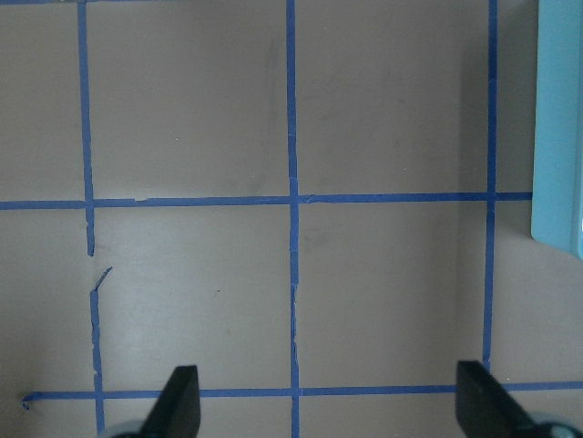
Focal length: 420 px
Q: is pixel <153, 333> further away than 30 centimetres from cam
(yes/no)
A: yes
Q: Distance of pixel <219, 108> from camera < 20 centimetres? (yes/no)
A: no
Q: How far would I have to move to get from pixel <222, 255> to pixel <471, 22> in a straight line in cm?
A: approx. 40.5 centimetres
